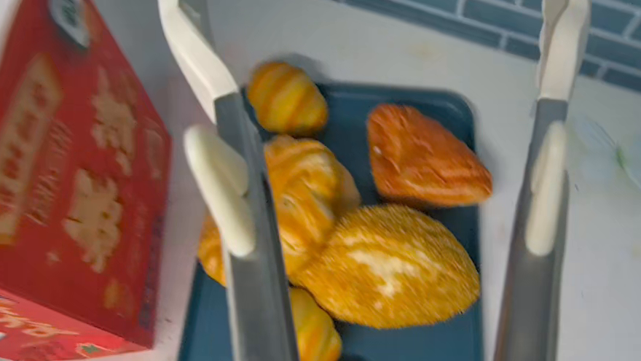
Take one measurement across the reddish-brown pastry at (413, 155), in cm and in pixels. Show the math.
True span ≈ 10.7 cm
Opposite edges: (370, 155), (476, 155)
Span in the image = 476 - 370 = 106 px
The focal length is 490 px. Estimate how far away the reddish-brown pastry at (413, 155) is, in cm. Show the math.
Distance from the camera = focal length * true span / span in the image = 490 * 10.7 / 106 = 49.5 cm
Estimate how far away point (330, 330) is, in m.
0.41
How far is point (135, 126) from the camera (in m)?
0.42
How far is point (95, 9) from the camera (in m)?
0.35
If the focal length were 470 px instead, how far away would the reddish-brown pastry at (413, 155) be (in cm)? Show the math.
Distance from the camera = focal length * true span / span in the image = 470 * 10.7 / 106 = 47.4 cm
